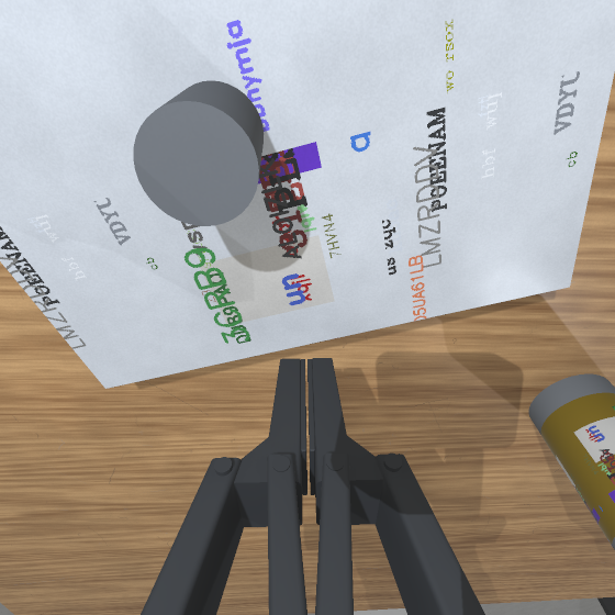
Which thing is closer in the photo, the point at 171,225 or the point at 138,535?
the point at 171,225

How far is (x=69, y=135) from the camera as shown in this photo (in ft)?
0.395

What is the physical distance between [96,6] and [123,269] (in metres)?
0.082

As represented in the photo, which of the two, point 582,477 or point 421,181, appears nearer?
point 421,181

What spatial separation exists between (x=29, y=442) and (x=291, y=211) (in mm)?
231

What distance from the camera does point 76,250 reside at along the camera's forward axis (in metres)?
0.144

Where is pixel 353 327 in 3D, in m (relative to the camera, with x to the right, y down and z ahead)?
(0.021, 0.009, 0.174)

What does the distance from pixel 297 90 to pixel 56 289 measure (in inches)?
4.65

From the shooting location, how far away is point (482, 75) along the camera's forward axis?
0.385 ft

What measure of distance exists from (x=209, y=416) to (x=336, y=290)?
0.130m

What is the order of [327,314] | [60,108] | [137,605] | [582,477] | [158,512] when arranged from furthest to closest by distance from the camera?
1. [137,605]
2. [158,512]
3. [582,477]
4. [327,314]
5. [60,108]

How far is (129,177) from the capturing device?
0.423ft

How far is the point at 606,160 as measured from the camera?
158 mm

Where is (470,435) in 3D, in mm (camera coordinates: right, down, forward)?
(113, 88, 267)

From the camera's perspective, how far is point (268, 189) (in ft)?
0.440

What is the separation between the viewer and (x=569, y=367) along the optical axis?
23.1 cm

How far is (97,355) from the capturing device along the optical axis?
17.4 centimetres
